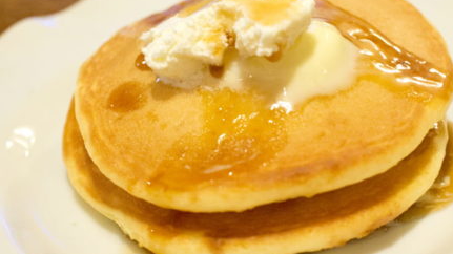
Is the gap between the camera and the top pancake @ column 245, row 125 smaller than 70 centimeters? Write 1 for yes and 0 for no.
1
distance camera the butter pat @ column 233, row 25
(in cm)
30 centimeters
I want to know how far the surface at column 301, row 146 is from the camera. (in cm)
29 centimeters
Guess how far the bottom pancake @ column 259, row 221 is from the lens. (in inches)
12 inches
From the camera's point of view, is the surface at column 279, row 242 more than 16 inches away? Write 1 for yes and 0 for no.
0
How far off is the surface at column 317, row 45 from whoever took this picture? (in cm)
31 centimeters
